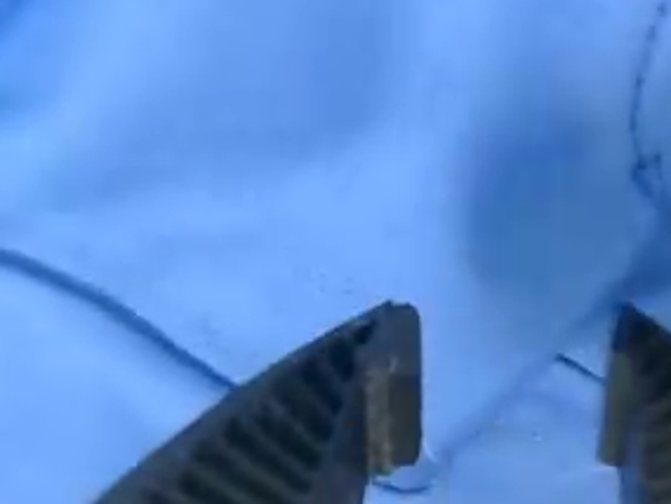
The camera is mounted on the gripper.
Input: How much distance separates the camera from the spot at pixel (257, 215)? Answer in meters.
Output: Maybe 0.149 meters.
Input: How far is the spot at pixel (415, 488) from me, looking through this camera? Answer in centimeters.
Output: Estimated at 17.2 centimeters.
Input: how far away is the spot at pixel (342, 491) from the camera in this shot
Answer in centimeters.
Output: 11.3 centimeters, roughly.
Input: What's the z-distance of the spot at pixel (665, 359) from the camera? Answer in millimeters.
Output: It's roughly 117 millimeters from the lens.
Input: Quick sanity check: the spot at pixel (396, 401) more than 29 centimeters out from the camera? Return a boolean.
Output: false
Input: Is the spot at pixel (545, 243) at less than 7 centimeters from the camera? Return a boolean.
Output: false
